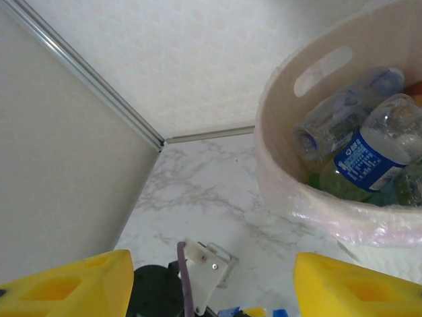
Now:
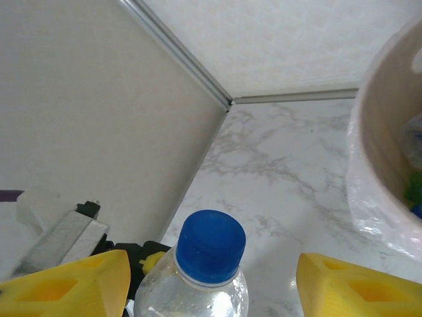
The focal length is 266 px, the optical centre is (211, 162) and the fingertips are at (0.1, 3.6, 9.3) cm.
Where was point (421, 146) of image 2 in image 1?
[305, 142]
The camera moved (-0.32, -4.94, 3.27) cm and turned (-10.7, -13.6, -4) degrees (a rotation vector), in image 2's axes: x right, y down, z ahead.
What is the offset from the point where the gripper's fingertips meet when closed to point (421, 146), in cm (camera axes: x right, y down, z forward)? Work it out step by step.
Same point in image 1: (305, 142)
Lens distortion: small
Without the rotation = (305, 142) rotated by (10.7, 13.6, 4) degrees = (392, 95)
Parallax in y = 95 - 146 = -51 px
Pixels from centre = 95 - 162 = -67 px
Depth = (focal length · move down - pixels from centre · move ahead) / parallax = (266 · (-4.94) - (-67) · 3.27) / (-51) = (-1314.04 - (-219.09)) / (-51) = -1094.95 / (-51) = 21.5 cm
Right of the camera ≈ 17.2 cm
Down from the camera ≈ -1.4 cm
From the fingertips = (right, down, depth) - fingertips = (17.2, -1.4, 21.5) - (0.1, 3.6, 9.3) = (17.1, -5.0, 12.2) cm
Would the fingertips close on that exact spot? no
